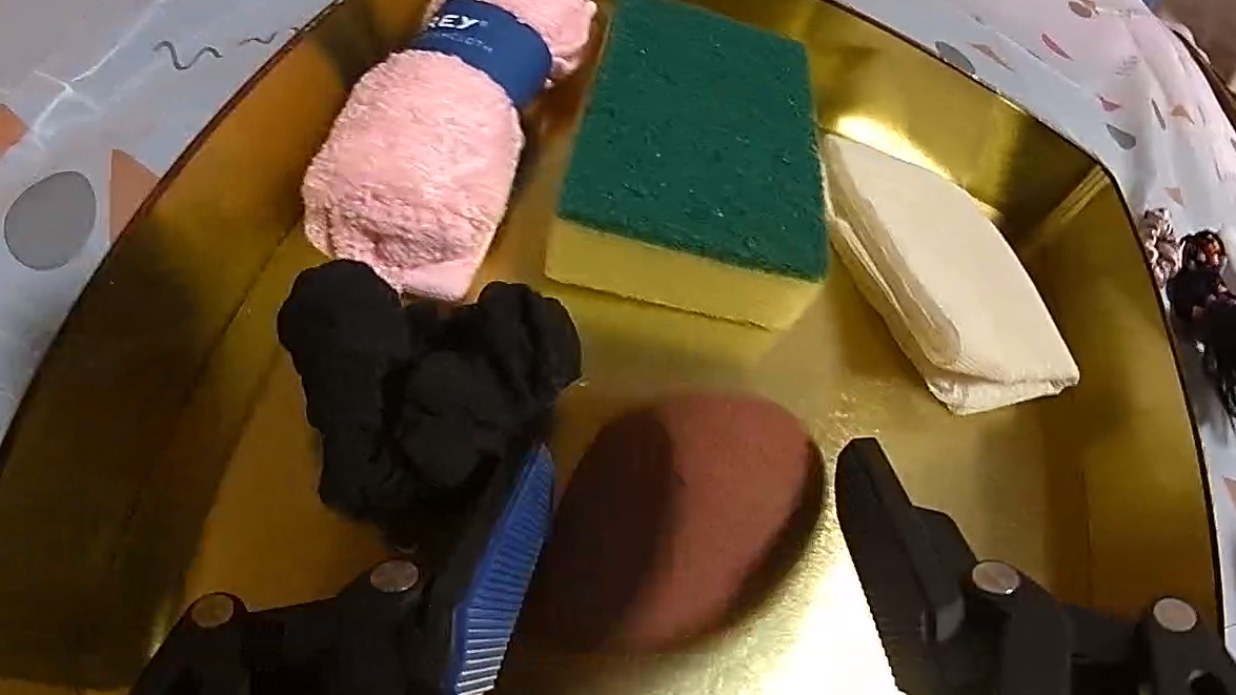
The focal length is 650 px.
Does the green-topped yellow sponge fit in 0.027 metres of space side to side?
nope

Between the pink towel roll and the green-topped yellow sponge, which is at greater depth?
the green-topped yellow sponge

